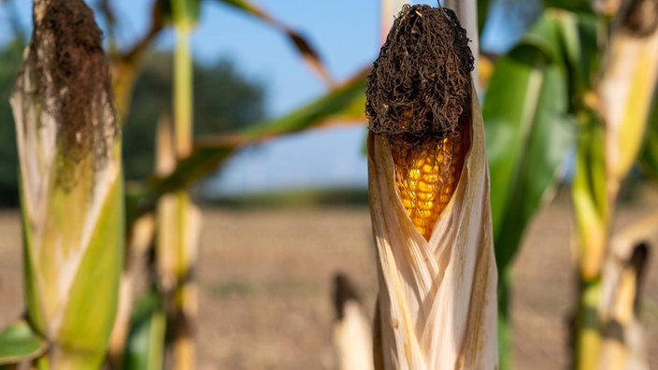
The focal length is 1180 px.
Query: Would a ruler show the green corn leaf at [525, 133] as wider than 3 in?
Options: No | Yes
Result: No
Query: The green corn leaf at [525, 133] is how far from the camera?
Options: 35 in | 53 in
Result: 35 in
